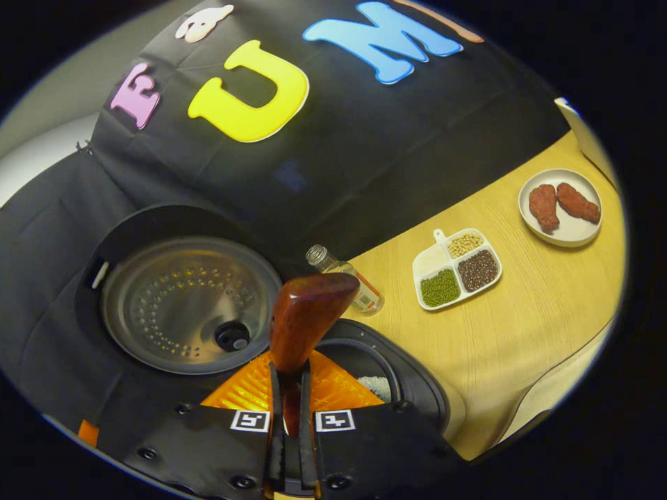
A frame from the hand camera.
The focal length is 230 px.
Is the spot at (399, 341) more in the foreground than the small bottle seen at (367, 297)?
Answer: Yep.
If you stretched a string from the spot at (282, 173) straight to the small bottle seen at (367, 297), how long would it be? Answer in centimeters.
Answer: Approximately 41.2 centimeters.
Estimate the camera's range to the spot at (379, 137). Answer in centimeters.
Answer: Approximately 46.3 centimeters.
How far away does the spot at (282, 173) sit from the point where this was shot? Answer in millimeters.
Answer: Approximately 550 millimeters.
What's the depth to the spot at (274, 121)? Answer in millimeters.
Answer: Approximately 455 millimeters.
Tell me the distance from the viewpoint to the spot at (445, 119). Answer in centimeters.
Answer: Approximately 39.9 centimeters.
